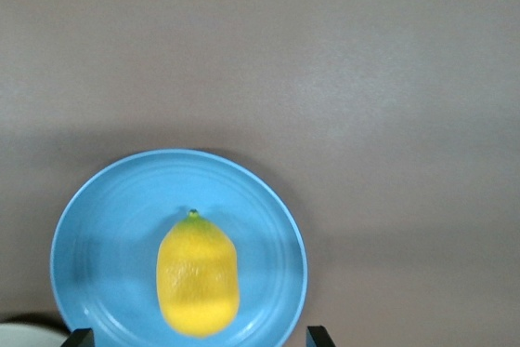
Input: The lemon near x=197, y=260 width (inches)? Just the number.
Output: 2.2
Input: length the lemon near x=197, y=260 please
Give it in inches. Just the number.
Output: 3.4
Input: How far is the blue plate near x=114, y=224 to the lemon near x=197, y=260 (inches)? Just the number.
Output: 3.3
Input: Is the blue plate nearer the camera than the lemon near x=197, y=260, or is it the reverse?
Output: lemon
